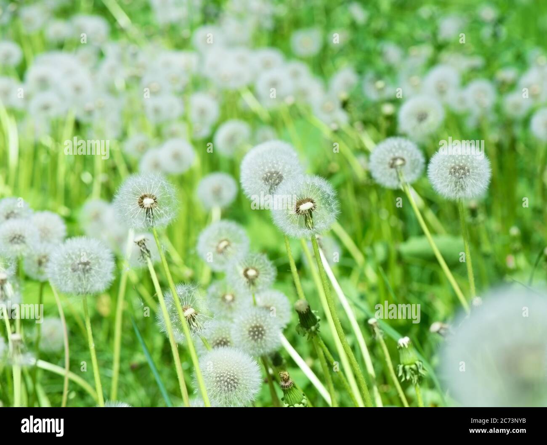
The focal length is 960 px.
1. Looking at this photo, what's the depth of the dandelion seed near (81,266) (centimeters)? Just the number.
65.9
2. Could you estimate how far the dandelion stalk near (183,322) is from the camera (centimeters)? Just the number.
60.2
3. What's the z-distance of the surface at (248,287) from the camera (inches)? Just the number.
27.0
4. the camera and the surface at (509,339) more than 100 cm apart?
no
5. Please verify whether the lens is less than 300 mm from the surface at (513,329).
no
